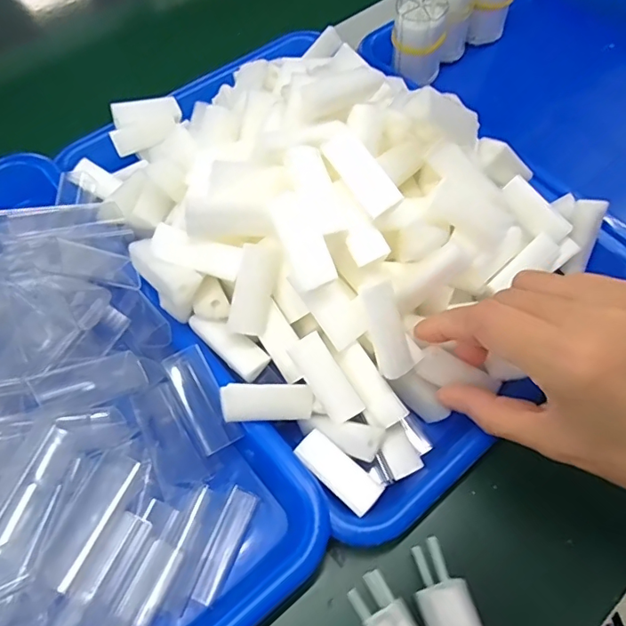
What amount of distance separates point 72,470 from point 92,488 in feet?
0.04

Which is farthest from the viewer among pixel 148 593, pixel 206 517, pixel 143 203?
pixel 143 203

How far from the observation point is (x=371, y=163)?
25.6 cm

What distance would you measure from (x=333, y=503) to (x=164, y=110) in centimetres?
29.3

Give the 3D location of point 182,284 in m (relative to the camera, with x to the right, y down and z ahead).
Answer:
(-0.065, -0.015, 0.259)

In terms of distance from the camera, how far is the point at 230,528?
0.26m

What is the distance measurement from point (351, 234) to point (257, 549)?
0.17 m

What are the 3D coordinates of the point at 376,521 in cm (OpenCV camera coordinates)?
(3.0, 9.9, 24.4)

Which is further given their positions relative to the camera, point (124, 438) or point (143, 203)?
point (143, 203)

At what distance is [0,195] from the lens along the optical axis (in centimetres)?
34.6

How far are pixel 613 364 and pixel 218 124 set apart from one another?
233 mm

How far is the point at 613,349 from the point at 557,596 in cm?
14.9

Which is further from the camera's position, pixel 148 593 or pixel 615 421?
pixel 148 593

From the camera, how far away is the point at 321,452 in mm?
257

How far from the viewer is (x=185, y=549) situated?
0.809 feet

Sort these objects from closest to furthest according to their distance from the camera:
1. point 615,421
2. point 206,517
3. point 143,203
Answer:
point 615,421 < point 206,517 < point 143,203

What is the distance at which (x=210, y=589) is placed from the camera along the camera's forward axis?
0.24 metres

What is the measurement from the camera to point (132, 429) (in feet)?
0.85

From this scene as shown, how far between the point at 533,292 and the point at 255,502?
172mm

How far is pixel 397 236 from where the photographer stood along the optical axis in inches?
10.95

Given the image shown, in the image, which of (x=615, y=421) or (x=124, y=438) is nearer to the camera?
(x=615, y=421)

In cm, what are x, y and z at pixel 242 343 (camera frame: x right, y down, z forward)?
(-3.8, 1.6, 27.6)

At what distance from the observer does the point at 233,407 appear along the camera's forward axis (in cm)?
25.1
